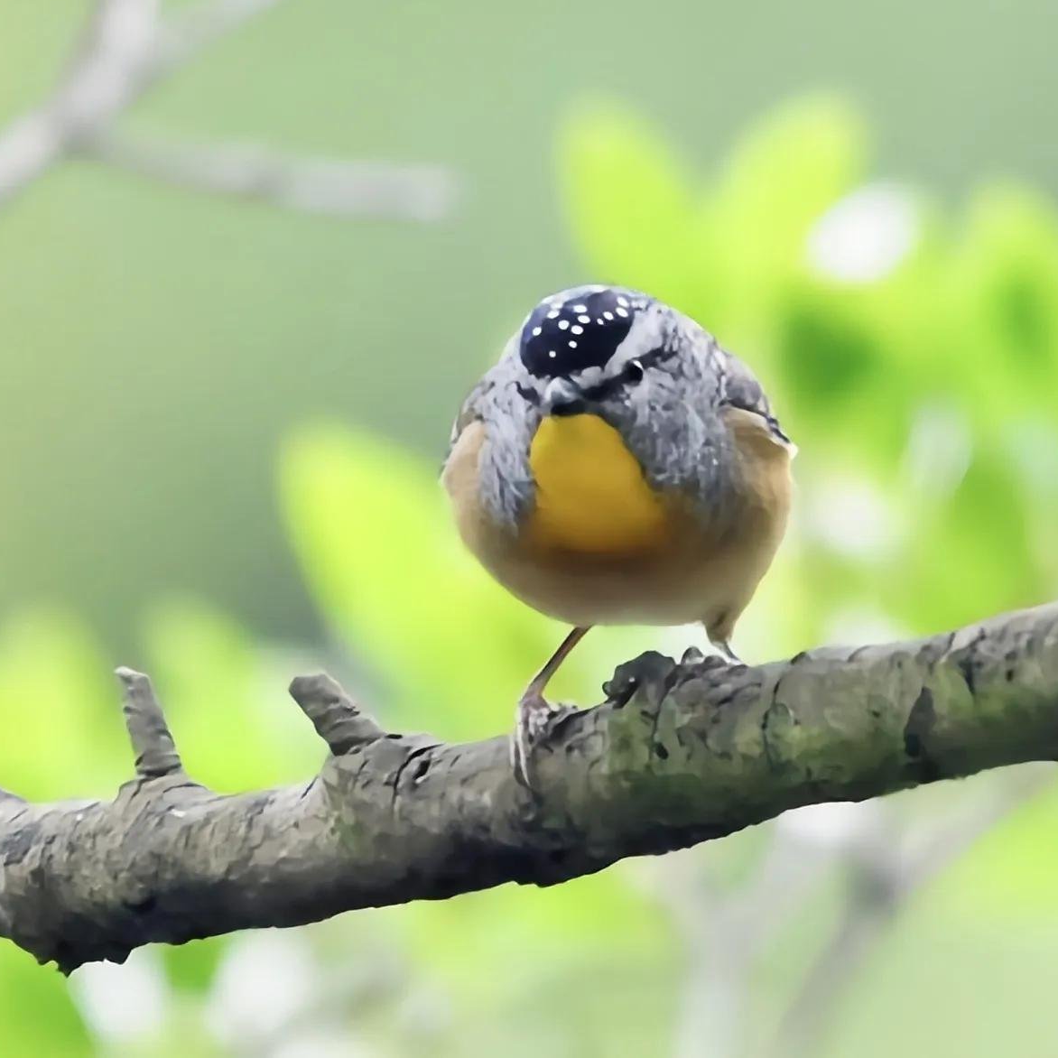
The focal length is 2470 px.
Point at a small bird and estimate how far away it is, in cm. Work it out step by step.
Position in the image: (619, 477)
Edge pixels: (533, 784), (629, 289)
Apparent size = sqrt((629 - 533)**2 + (784 - 289)**2) = 504 px
Actual size ~ 6.4 cm
Distance = focal length * actual size / apparent size = 2470 * 6.4 / 504 = 31.4 cm
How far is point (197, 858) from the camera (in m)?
0.303
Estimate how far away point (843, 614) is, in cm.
43.9
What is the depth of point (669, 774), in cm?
28.0
